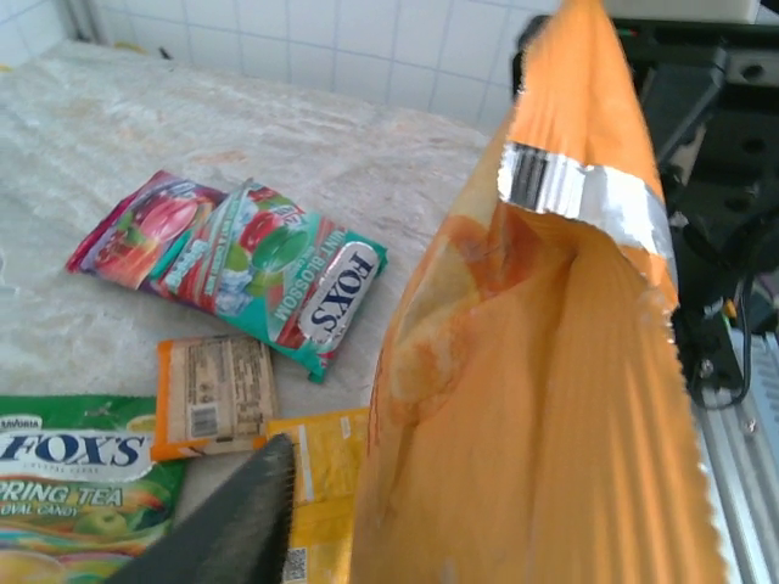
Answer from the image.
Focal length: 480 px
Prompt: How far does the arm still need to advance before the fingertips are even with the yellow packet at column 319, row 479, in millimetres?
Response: About 125 millimetres.

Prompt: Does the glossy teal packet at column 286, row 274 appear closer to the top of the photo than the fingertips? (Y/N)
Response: Y.

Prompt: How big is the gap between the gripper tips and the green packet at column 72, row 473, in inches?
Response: About 10.2 inches.

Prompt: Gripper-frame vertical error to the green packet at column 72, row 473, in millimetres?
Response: 141 millimetres down.

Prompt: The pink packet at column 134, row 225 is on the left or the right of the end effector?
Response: Left.

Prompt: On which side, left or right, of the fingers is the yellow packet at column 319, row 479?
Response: Left.

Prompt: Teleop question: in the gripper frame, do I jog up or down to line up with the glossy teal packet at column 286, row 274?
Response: Down.

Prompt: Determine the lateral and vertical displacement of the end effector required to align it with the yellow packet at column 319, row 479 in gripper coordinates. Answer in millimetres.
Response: 42 millimetres to the left; 149 millimetres down.

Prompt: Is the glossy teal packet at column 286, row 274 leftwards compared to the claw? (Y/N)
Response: Y.

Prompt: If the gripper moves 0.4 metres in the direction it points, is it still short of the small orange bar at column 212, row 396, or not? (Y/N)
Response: N.

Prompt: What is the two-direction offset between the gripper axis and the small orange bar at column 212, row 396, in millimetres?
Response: 118 millimetres to the left; 130 millimetres down.

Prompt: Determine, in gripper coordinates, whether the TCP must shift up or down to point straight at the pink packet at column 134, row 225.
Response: Down.

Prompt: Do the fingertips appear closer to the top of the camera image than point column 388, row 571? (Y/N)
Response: Y.

